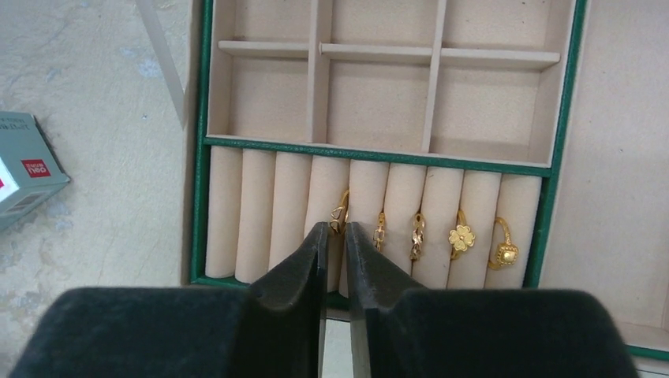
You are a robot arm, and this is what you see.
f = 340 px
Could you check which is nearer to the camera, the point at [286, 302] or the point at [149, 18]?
point at [286, 302]
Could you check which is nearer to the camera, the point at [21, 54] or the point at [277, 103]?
point at [277, 103]
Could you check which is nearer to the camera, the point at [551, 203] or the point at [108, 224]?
point at [551, 203]
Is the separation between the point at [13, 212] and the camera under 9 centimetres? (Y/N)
N
